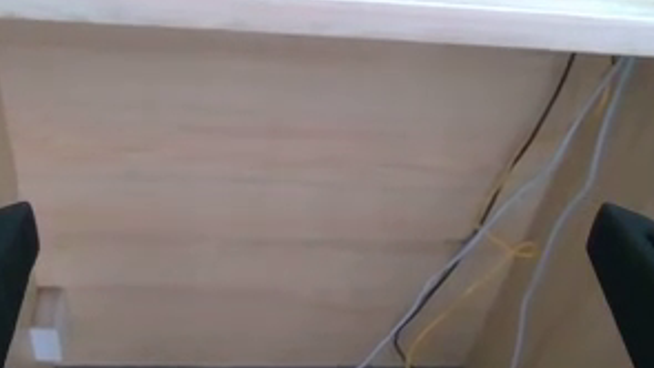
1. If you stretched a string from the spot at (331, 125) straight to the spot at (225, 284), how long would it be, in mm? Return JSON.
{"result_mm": 329}
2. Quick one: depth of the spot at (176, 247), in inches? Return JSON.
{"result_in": 41.5}
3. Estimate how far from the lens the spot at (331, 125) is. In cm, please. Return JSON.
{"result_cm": 95.2}
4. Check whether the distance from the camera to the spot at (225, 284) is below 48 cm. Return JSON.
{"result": false}
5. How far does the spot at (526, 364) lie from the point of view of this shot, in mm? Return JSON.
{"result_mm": 1106}
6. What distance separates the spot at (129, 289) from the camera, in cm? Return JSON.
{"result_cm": 109.8}
